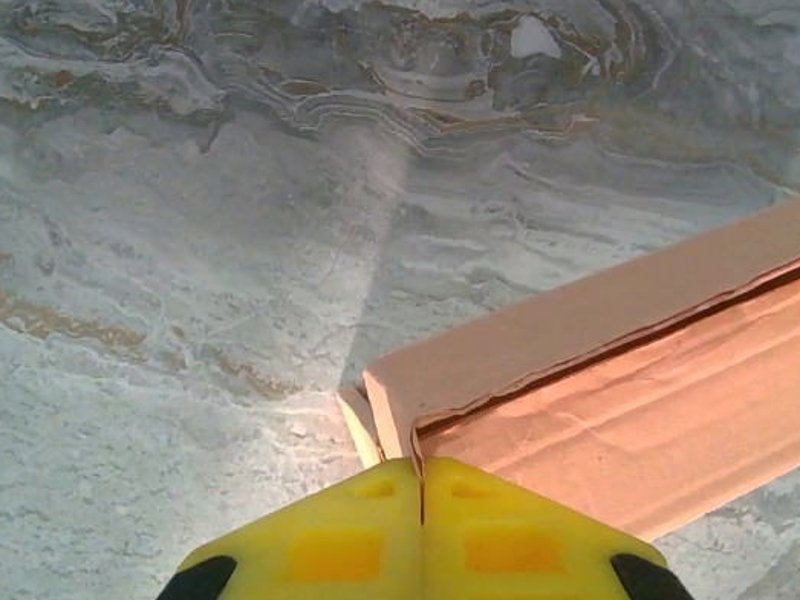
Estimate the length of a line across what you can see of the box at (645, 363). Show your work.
Actual size ≈ 5.4 cm
Edges: (610, 269), (702, 514)
Apparent size = √((702 - 610)² + (514 - 269)²) = 262 px
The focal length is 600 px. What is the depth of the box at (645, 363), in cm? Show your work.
Distance = focal length · actual size / apparent size = 600 · 5.4 / 262 = 12.4 cm
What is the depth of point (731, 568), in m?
0.241
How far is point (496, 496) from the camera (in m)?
0.076
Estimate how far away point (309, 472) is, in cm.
20.8
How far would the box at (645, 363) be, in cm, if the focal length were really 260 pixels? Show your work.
Distance = focal length · actual size / apparent size = 260 · 5.4 / 262 = 5.4 cm
